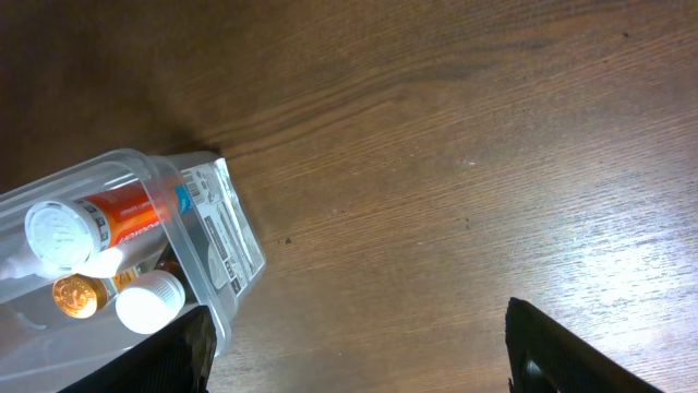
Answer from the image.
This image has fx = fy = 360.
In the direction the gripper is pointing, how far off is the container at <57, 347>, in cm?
19.4 cm or so.
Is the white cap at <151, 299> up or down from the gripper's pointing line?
The gripper should go down.
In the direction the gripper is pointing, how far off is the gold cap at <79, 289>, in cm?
14.1 cm or so.
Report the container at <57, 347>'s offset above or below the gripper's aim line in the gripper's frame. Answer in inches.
The gripper should go 8.9 in down.
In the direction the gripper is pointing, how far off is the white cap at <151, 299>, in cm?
7.4 cm or so.
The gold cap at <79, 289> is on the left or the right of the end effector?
I'm going with left.
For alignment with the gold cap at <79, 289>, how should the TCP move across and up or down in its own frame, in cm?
Move the gripper 20.6 cm to the left and 10.7 cm down.
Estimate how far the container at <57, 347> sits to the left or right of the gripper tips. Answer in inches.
12.0 in to the left, more or less.
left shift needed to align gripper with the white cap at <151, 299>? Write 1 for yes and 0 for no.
1
